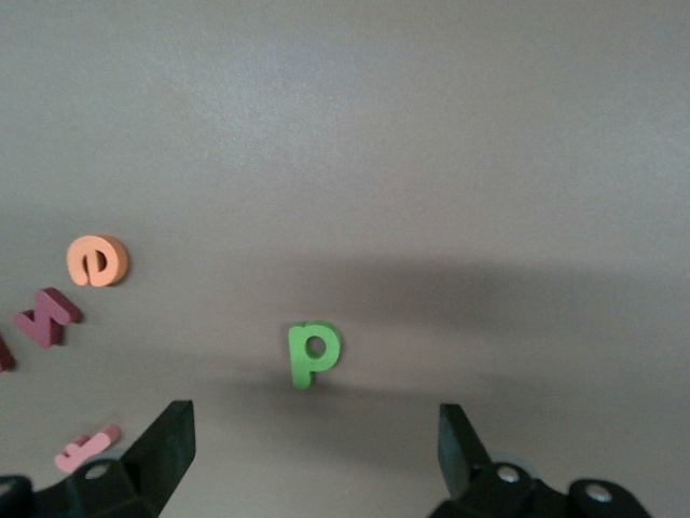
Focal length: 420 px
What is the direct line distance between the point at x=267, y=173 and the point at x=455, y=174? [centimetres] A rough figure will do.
Around 9 cm
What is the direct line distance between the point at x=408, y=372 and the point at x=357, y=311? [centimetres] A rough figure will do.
Around 4 cm
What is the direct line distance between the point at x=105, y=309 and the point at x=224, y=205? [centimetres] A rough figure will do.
Around 8 cm
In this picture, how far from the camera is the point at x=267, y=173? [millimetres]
Around 199 mm
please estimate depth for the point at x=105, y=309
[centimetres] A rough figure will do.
Around 21 cm
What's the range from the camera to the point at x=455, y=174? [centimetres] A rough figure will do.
Around 20 cm
